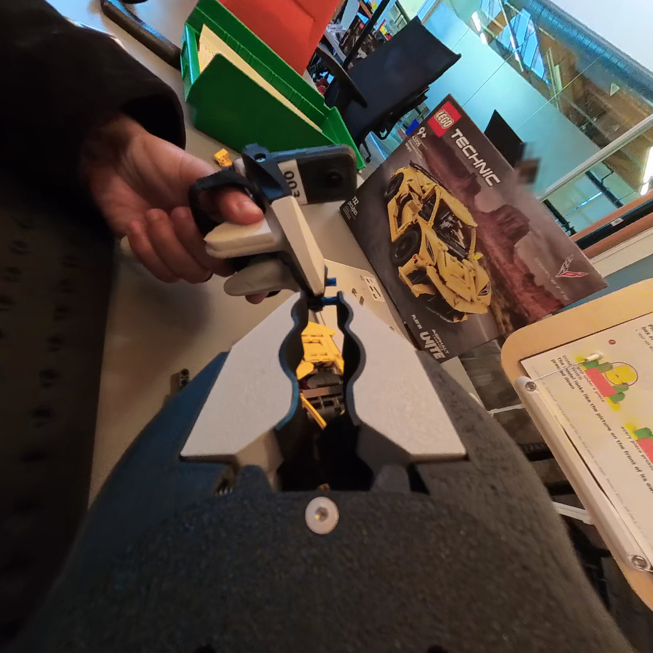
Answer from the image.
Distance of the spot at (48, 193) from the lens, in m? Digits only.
0.202
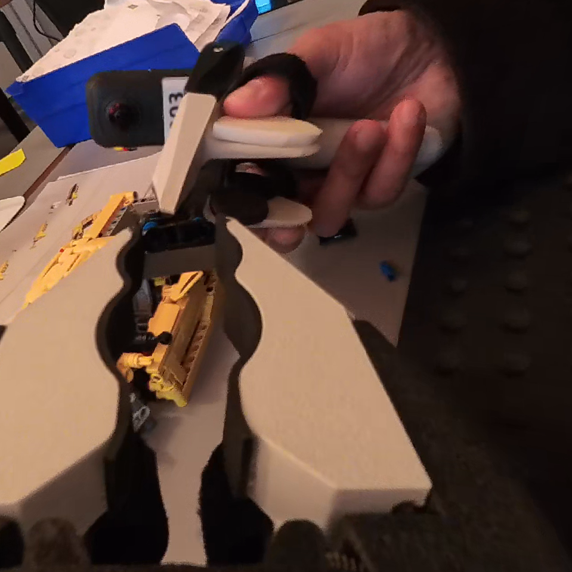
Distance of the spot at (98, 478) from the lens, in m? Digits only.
0.065
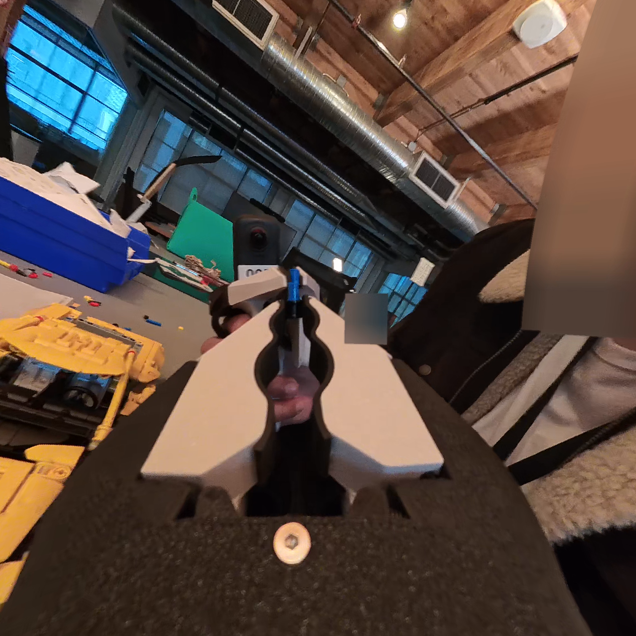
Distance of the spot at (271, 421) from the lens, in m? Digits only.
0.074
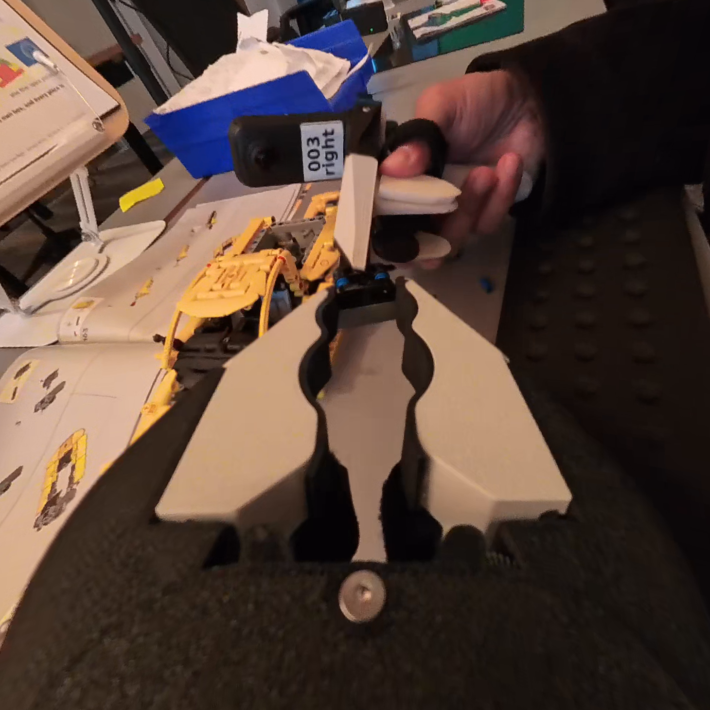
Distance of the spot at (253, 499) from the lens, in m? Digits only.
0.068
